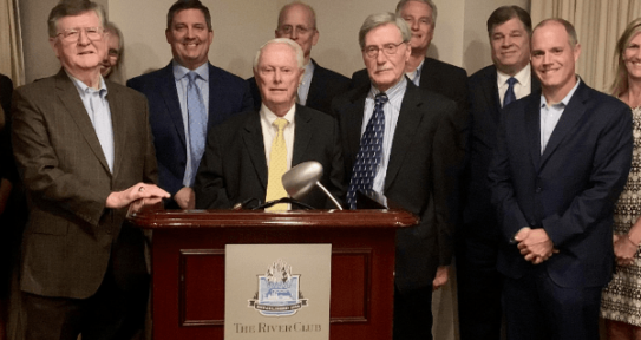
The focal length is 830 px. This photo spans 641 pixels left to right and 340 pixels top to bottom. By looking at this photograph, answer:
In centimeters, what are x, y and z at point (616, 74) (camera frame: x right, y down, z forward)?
(135, -43, 382)

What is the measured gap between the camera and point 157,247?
2360mm

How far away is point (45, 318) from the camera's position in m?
3.19

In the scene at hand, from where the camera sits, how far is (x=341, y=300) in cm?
243

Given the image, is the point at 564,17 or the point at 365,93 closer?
the point at 365,93

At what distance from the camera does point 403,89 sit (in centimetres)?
347

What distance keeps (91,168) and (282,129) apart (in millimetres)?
731

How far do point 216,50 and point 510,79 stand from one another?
198cm

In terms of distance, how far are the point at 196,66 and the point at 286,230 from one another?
184 cm

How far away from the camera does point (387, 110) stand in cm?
344

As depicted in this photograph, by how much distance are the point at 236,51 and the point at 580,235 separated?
9.25 ft

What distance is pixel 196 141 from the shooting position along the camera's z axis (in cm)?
390

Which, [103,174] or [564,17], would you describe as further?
[564,17]

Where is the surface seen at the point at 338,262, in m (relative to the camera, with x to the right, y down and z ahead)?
(0.05, 0.27, 2.42)

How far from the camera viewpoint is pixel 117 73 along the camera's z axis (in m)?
4.58

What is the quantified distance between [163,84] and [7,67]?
124 centimetres

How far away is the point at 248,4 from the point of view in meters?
5.47

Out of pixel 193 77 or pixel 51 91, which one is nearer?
pixel 51 91

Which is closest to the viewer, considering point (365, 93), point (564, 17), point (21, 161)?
point (21, 161)

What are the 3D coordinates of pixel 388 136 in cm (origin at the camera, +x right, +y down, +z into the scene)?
(28, -14, 340)

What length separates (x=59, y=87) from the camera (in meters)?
3.13

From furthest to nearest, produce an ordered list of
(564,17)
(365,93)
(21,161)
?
1. (564,17)
2. (365,93)
3. (21,161)

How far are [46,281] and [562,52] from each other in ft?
7.17
